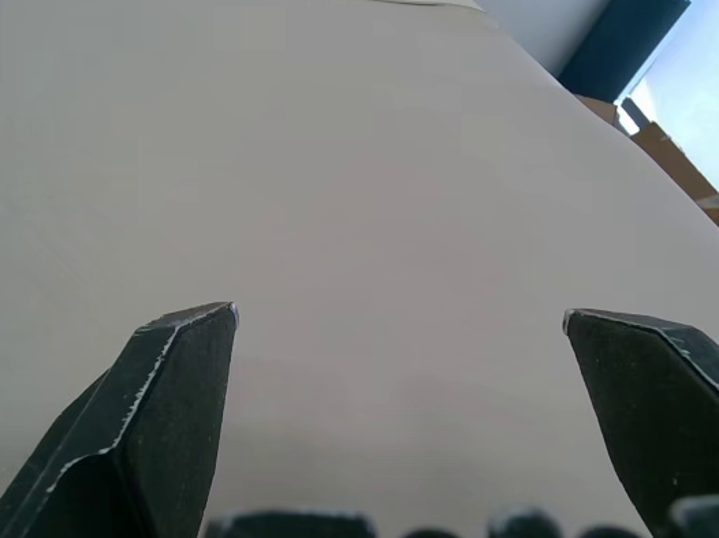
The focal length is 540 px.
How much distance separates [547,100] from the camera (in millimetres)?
383

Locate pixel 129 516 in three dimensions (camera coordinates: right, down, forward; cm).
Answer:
(-2.6, 2.8, 6.0)

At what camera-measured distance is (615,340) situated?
0.085 meters

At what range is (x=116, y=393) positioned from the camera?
6.3cm

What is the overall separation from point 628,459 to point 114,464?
0.072m

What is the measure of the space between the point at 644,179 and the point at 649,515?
0.330 meters

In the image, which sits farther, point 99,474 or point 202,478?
point 202,478

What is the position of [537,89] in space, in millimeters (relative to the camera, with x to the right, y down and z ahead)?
(129, -130, 392)

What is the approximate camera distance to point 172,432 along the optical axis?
0.068m

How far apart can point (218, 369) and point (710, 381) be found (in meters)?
0.071

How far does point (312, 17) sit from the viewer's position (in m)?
0.324

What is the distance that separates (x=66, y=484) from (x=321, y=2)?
350 mm

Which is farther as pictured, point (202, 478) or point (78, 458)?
point (202, 478)

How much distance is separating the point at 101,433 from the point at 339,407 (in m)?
0.068

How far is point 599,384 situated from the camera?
9.0 centimetres

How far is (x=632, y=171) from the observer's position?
35.5cm

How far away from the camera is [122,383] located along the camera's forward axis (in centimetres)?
6.5

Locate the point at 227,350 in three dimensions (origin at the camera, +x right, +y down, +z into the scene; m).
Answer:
(-0.024, 0.015, 0.096)

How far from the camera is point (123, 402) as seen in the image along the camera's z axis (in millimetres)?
62

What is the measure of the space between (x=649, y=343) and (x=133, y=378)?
7.0cm
